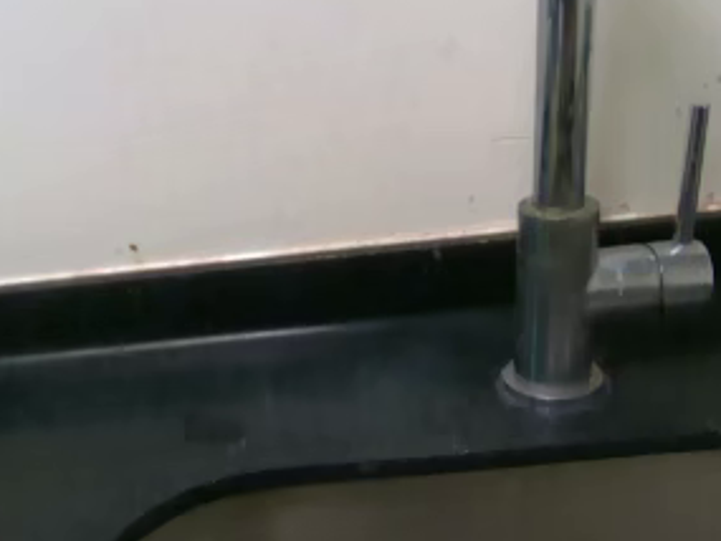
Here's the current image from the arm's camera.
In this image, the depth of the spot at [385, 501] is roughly 37 centimeters.
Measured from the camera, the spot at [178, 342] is 48 centimeters away.
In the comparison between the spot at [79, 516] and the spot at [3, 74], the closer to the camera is the spot at [79, 516].
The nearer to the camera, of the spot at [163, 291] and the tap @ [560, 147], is the tap @ [560, 147].
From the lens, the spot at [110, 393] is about 43 centimeters away.
